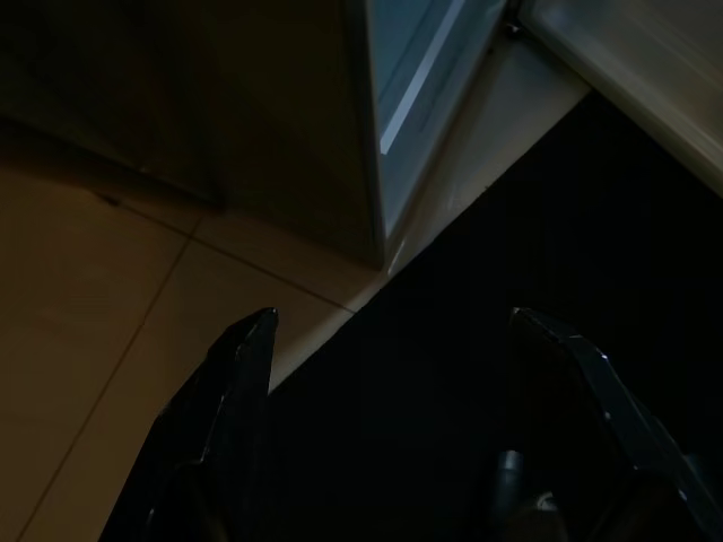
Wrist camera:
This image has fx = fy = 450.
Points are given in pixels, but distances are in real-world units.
The distance of point (160, 234) from point (681, 62) is about 31.5 inches.
The distance of point (303, 270) from point (410, 99) is about 13.4 inches.
The distance of point (334, 369) from point (446, 110) is about 15.9 inches.
Comparing point (334, 369) and point (160, 234), the more distant object is point (160, 234).
